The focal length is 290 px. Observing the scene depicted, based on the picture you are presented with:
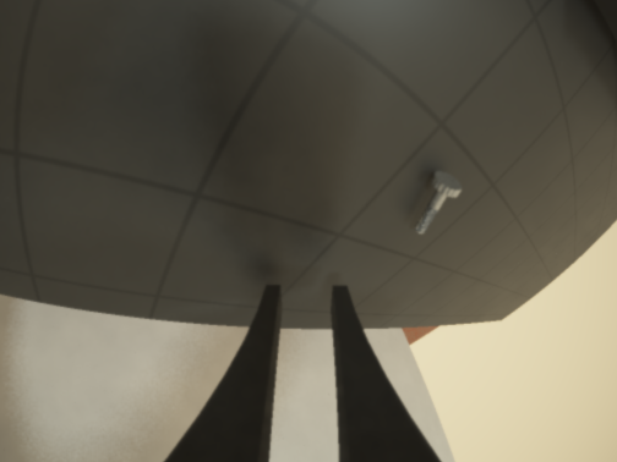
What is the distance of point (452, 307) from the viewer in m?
0.20

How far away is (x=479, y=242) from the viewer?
0.13m

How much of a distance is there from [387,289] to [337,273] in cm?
3.9

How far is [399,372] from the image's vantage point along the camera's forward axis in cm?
45.2

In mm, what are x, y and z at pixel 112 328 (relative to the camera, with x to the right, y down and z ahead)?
(-205, 98, 237)

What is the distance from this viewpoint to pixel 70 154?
0.04 meters

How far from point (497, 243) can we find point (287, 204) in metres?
0.13

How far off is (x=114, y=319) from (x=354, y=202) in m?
0.29

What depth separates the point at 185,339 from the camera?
0.28 m

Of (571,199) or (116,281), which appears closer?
(116,281)

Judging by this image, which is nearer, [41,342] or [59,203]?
[59,203]

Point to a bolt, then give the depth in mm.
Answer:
(443, 188), 76 mm

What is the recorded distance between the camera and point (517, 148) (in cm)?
8.3

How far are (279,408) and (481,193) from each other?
30.9 centimetres

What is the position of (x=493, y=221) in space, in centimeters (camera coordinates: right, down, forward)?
(8.8, -0.6, 11.7)

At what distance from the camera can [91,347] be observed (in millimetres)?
209

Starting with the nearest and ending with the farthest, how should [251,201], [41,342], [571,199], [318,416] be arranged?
[251,201] < [571,199] < [41,342] < [318,416]

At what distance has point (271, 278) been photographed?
9.8 centimetres
